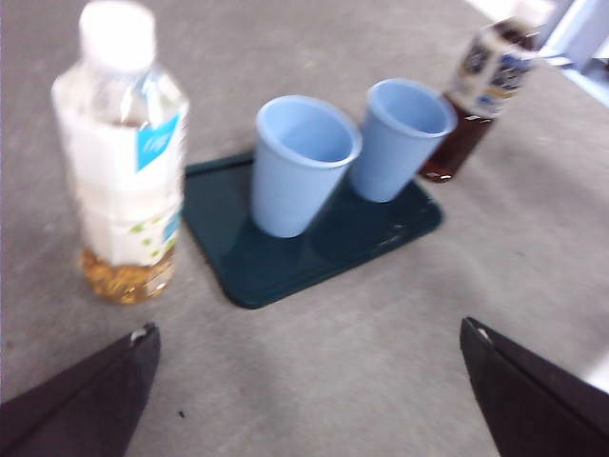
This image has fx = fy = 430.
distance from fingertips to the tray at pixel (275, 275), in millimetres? 259
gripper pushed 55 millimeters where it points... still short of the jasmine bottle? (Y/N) Y.
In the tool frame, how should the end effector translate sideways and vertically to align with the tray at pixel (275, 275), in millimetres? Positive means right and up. (-33, -101)
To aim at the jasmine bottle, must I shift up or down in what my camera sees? up
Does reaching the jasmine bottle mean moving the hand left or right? left
